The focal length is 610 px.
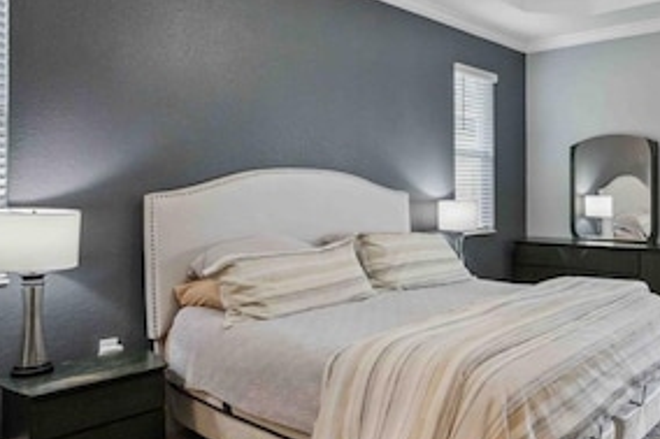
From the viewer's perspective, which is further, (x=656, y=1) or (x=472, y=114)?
(x=472, y=114)

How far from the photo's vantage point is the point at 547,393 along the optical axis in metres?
2.01

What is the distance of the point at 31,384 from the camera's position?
2.84 m

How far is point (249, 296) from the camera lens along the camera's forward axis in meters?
3.10

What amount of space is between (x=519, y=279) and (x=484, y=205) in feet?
2.70

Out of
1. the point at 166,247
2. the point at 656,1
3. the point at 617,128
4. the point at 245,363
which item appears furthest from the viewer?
the point at 617,128

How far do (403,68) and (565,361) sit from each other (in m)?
3.13

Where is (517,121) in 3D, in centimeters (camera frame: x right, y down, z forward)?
(192, -100, 587)

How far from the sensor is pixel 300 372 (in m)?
2.51

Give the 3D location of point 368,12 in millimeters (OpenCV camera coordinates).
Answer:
(315, -1547, 4482)

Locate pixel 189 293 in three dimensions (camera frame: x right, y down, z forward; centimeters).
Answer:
(-67, 37, 337)

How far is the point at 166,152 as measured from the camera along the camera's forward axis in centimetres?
356

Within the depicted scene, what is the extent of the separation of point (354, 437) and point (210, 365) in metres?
1.02

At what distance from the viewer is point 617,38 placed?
516cm

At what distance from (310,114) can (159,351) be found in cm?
173

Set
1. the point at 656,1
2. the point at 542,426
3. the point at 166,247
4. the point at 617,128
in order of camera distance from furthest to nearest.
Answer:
1. the point at 617,128
2. the point at 656,1
3. the point at 166,247
4. the point at 542,426

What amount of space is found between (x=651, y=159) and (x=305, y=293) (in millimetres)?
3548

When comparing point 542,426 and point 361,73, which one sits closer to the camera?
point 542,426

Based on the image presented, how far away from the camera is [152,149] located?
3.51 m

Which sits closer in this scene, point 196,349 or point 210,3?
point 196,349

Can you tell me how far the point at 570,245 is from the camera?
5.13 m

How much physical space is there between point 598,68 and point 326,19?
9.14ft

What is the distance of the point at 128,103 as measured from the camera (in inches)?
134
